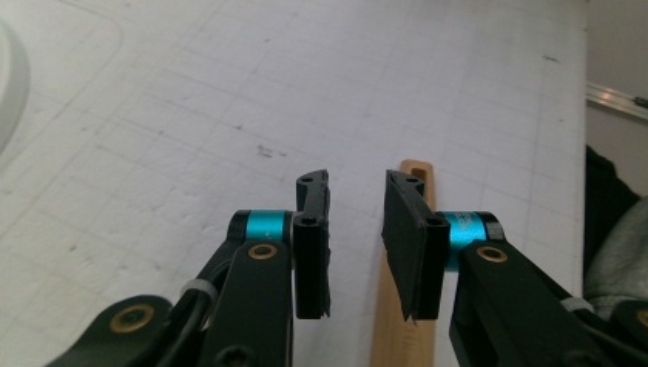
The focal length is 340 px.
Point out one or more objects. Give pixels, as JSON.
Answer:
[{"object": "handle", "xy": [400, 338]}]

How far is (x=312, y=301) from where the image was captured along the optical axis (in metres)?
0.08

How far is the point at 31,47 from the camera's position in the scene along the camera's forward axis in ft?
0.64

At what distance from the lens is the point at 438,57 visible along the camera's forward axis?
0.21 metres

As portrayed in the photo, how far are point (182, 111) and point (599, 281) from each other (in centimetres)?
28.4

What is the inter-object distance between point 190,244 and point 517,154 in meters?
0.17

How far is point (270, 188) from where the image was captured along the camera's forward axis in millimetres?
163

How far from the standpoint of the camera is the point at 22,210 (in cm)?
14.9

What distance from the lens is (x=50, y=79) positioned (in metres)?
0.19

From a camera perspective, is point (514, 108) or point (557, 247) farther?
point (514, 108)

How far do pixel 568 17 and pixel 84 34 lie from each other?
327 mm

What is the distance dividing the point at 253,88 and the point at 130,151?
0.07m

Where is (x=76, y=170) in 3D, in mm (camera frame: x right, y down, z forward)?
(-120, -6, 161)

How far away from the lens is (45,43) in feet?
0.65

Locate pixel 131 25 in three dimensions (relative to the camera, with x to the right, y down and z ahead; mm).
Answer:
(-123, -101, 211)

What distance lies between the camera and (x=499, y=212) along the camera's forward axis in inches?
6.49

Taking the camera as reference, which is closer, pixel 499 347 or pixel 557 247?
pixel 499 347

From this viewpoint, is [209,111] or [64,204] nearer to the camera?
[64,204]
